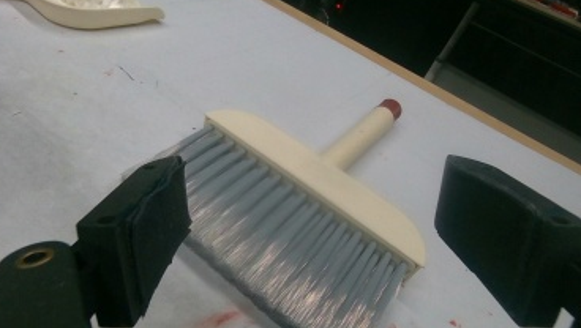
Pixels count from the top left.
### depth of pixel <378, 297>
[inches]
6.8 inches or so.

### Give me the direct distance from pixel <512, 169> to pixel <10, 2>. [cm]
About 49.4 centimeters apart.

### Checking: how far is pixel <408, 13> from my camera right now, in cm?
Pixel <408, 13> sits about 165.6 centimeters away.

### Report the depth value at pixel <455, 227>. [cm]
Approximately 9.1 centimeters.

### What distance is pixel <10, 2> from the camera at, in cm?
29.5 centimeters, roughly.

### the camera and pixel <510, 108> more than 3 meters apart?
No

